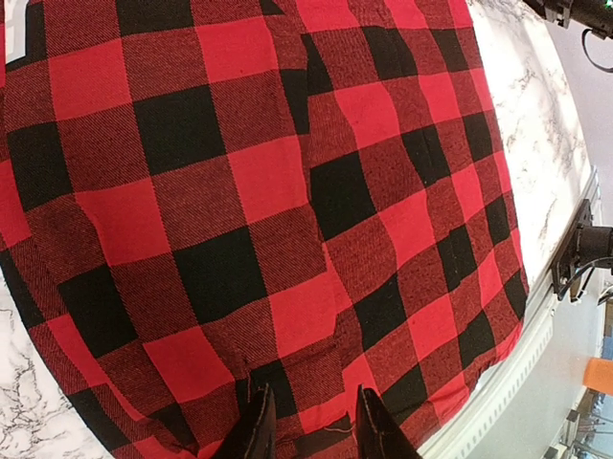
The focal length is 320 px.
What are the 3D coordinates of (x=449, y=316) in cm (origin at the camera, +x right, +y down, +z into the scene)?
(10.5, 6.2, 22.6)

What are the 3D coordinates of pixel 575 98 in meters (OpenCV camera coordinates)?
(0.453, -0.236, 0.394)

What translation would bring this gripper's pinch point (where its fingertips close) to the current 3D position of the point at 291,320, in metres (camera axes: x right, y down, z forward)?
(-0.012, -0.009, 0.072)

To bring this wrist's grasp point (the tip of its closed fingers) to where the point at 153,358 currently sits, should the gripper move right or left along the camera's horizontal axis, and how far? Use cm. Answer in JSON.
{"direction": "left", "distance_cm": 7.4}

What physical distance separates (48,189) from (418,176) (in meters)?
0.212

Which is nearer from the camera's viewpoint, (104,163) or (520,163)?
(104,163)

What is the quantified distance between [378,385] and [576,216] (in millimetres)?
422

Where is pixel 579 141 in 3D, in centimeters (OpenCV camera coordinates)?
(44.8, -15.9, 39.7)

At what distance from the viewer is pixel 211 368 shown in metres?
0.146

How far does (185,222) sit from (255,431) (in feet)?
0.323

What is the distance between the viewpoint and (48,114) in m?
0.104

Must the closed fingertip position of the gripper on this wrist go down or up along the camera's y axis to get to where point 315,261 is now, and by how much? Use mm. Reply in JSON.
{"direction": "up", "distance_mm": 40}

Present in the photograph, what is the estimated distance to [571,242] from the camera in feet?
1.182

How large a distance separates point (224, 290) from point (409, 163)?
0.462ft

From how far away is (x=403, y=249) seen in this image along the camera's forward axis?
0.671ft

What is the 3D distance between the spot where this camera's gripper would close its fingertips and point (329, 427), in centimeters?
10.2

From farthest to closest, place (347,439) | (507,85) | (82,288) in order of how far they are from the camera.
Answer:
1. (507,85)
2. (347,439)
3. (82,288)

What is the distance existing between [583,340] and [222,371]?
691 mm

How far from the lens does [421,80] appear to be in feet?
0.693

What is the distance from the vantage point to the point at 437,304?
0.222 metres

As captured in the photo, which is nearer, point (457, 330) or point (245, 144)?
point (245, 144)

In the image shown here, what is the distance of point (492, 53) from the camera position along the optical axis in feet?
0.873

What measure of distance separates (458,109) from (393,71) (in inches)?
2.83

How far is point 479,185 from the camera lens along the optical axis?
244 millimetres

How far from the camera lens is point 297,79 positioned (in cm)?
16.0

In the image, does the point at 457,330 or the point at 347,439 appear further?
the point at 457,330

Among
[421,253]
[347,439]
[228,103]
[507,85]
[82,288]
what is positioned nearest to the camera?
[82,288]
